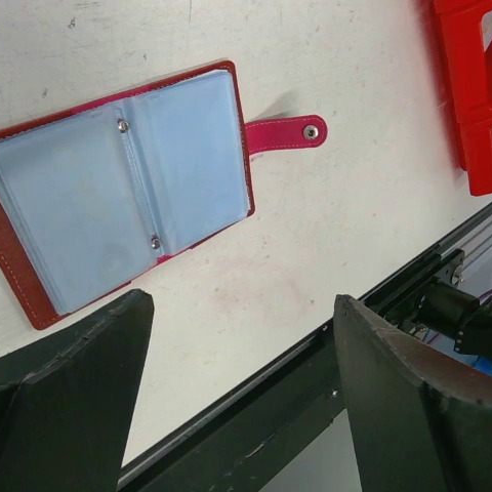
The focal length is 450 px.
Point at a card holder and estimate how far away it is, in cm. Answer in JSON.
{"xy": [106, 185], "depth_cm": 23.0}
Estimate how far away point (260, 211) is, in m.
0.327
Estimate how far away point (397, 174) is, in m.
0.439
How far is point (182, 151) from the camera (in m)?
0.254
